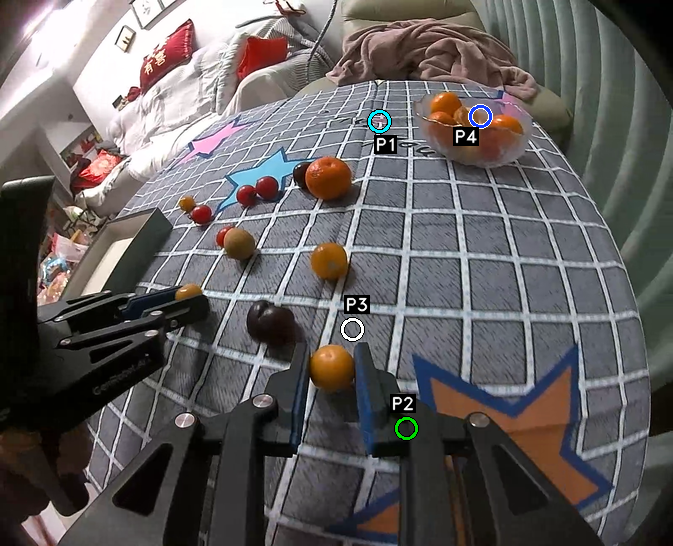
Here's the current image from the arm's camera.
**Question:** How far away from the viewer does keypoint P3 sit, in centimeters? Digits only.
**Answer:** 14.4

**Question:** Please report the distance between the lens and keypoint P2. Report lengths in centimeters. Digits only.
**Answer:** 6.6

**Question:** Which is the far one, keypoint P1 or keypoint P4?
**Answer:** keypoint P1

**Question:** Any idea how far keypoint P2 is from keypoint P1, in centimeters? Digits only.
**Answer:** 35.1

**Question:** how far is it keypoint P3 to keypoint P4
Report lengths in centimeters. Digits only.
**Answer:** 21.2

